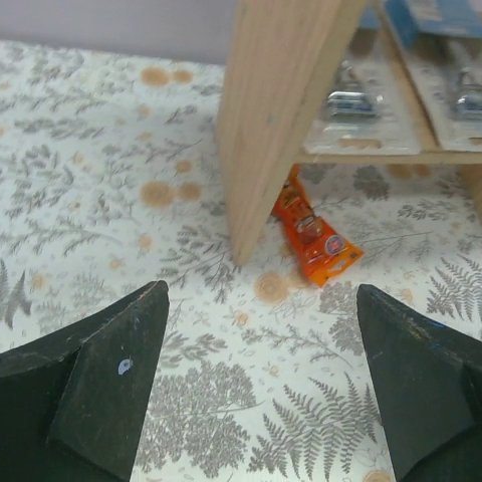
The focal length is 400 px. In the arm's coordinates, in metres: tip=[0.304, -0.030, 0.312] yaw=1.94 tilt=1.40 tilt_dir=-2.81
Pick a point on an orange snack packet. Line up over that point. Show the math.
Orange snack packet: at (323, 251)
Where the gripper would land: (196, 400)
Offset right in the image ~ 0.133 m
Offset up in the image ~ 0.168 m
Image right, in the arm's axes = (cos(yaw), sin(yaw)) = (cos(1.94), sin(1.94)) = (-0.361, 0.933)
Image up, in the arm's axes = (-sin(yaw), cos(yaw)) = (-0.933, -0.361)
Move = offset right * image right + offset up * image up = 0.133 * (-0.361, 0.933) + 0.168 * (-0.933, -0.361) = (-0.205, 0.063) m
New position = tip + move = (0.304, -0.030) + (-0.205, 0.063) = (0.099, 0.033) m
Length of the move = sqrt((-0.205)**2 + 0.063**2) = 0.214 m
Already lined up (within 0.02 m)? 0.214 >= 0.02, so no
